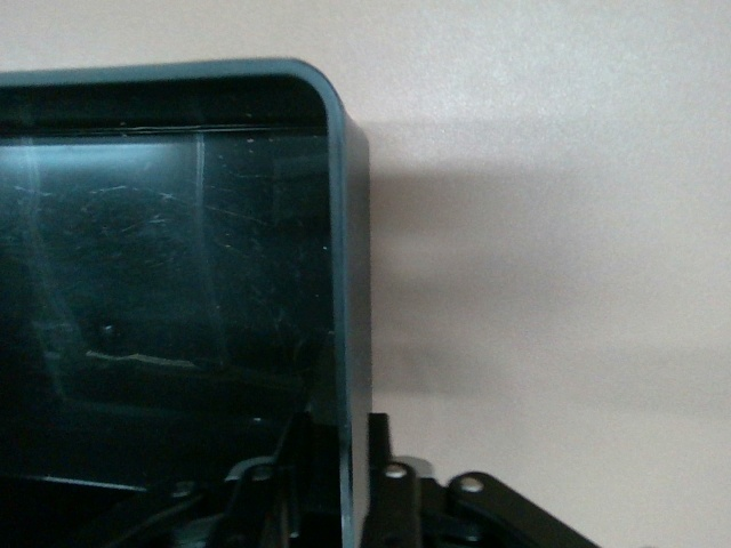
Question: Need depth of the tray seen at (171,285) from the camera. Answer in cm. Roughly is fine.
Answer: 23

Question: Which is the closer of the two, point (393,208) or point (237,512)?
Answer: point (237,512)

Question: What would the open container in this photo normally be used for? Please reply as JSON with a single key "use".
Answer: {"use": "holding or storing items"}

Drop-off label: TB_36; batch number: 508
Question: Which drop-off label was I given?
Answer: The drop-off label is TB_36.

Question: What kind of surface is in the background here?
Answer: It is a plain, pale beige or off-white surface with soft shadows on it.

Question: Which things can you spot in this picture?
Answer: A dark bin and black gripper fingers

